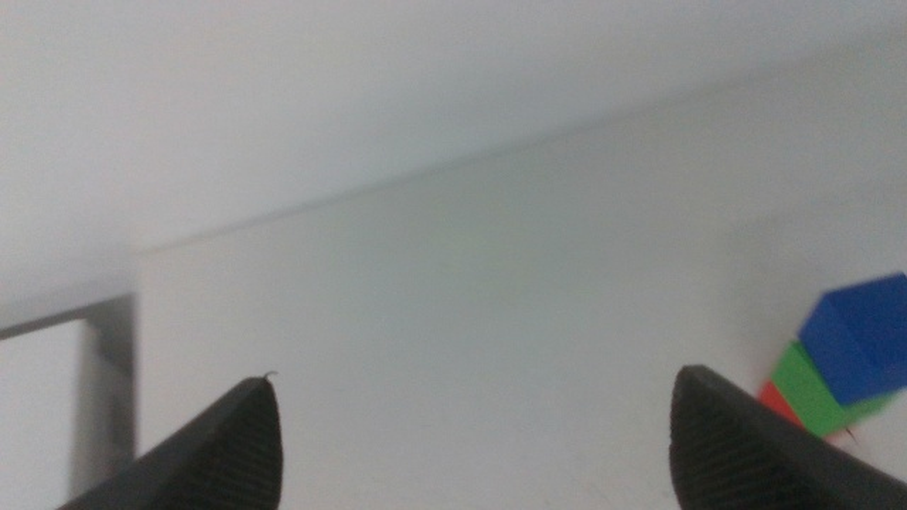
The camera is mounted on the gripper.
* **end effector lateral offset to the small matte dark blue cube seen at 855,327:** 22 cm to the right
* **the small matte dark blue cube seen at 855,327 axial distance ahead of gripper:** 22 cm
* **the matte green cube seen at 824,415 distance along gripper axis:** 24 cm
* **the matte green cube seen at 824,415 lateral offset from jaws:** 23 cm to the right
